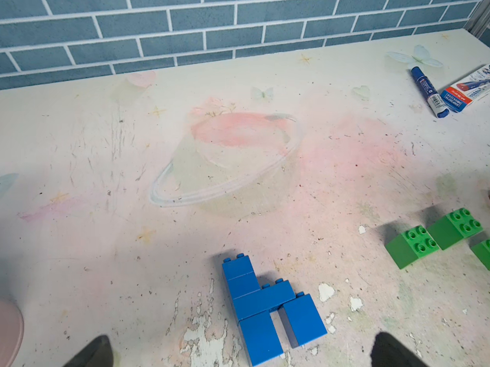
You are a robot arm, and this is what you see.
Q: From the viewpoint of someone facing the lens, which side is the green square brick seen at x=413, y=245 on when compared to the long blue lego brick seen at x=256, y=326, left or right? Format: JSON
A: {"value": "left"}
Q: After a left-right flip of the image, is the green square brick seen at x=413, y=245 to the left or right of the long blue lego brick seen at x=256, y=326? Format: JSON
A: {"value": "left"}
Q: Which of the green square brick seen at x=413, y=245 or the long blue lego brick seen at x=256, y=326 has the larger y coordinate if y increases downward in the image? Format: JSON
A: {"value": "the long blue lego brick"}
